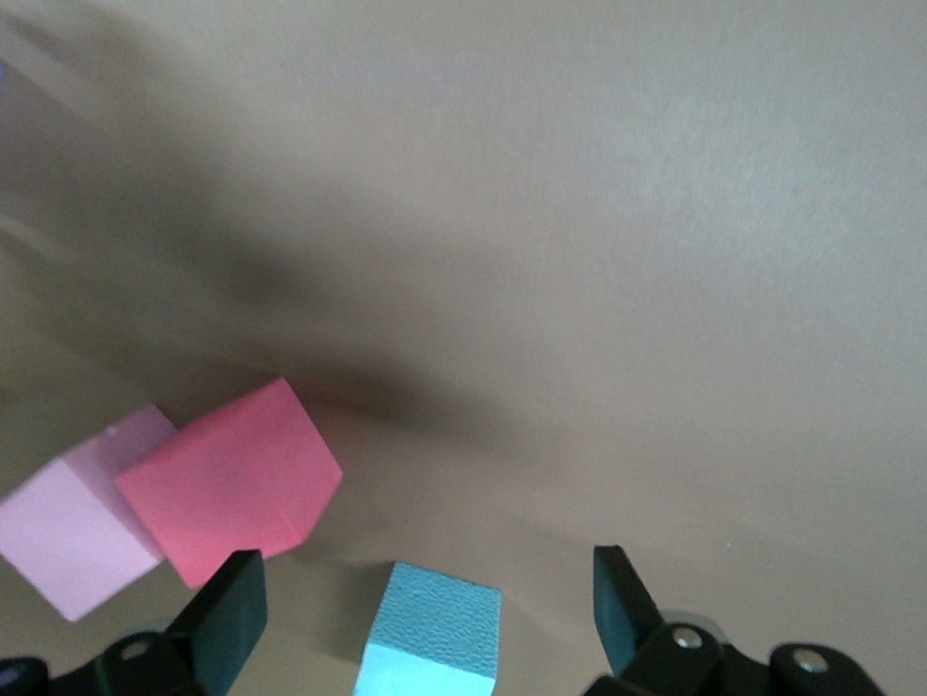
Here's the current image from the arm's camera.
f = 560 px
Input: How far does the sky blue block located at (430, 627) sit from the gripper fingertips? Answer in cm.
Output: 11.8cm.
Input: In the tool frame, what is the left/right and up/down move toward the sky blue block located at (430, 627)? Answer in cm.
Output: 0.5cm left and 8.0cm down.
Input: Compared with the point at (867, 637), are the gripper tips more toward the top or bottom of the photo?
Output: Top.
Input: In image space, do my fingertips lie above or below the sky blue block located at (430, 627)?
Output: Above.
